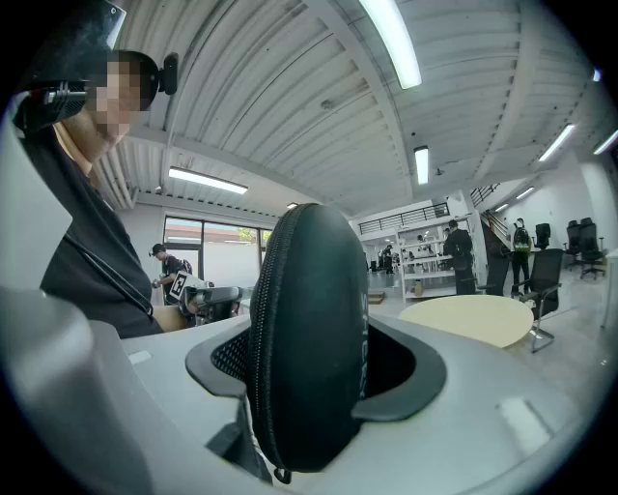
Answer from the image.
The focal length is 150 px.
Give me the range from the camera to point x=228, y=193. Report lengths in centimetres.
About 285.3cm.
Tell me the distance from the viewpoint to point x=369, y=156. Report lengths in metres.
The depth is 2.142m.
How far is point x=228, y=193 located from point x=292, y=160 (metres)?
Around 1.678m, point to point.
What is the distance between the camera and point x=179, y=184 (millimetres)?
Depth: 2084mm.
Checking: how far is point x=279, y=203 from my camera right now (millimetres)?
Depth: 3750mm.
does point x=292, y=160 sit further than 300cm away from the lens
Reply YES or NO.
NO
